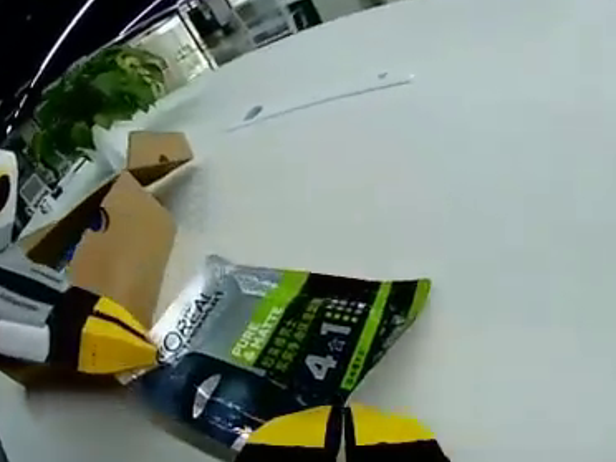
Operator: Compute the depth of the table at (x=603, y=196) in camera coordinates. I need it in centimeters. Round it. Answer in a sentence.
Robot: The range from the camera to the table at (x=603, y=196) is 16 cm.
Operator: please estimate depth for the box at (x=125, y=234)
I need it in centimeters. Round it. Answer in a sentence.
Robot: The distance between the lens and the box at (x=125, y=234) is 28 cm.
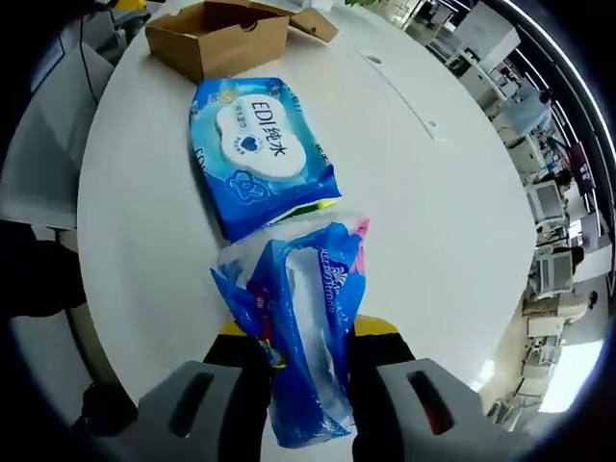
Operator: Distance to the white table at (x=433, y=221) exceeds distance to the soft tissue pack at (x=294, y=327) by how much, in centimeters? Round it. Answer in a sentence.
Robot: The depth gap between the soft tissue pack at (x=294, y=327) and the farther white table at (x=433, y=221) is 17 cm.
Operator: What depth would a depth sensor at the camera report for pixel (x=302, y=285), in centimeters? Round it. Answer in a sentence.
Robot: Judging by eye, pixel (x=302, y=285) is 8 cm from the camera.
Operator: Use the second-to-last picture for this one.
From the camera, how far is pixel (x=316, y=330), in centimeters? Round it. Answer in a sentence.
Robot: The camera is separated from pixel (x=316, y=330) by 17 cm.
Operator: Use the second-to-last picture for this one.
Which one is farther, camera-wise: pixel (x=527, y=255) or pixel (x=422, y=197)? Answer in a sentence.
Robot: Depth comparison of pixel (x=527, y=255) and pixel (x=422, y=197): the farther is pixel (x=422, y=197).
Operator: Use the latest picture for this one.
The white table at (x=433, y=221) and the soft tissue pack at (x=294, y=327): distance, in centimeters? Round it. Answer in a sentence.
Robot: The Euclidean distance from the white table at (x=433, y=221) to the soft tissue pack at (x=294, y=327) measures 25 cm.
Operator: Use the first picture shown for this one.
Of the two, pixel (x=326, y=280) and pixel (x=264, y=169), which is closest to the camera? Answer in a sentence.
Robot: The nearer to the camera, of pixel (x=326, y=280) and pixel (x=264, y=169), is pixel (x=326, y=280).
